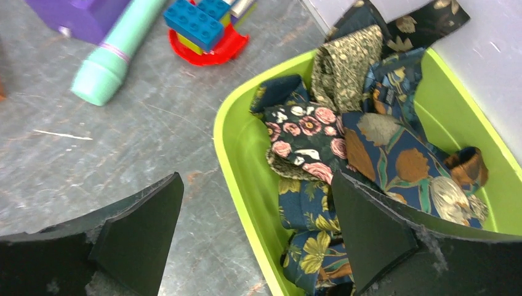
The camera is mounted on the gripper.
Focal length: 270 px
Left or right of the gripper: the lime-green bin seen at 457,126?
Right.
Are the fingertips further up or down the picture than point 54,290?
Up.
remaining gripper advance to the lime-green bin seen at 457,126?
13.4 cm.
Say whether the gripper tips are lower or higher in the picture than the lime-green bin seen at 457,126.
Lower.
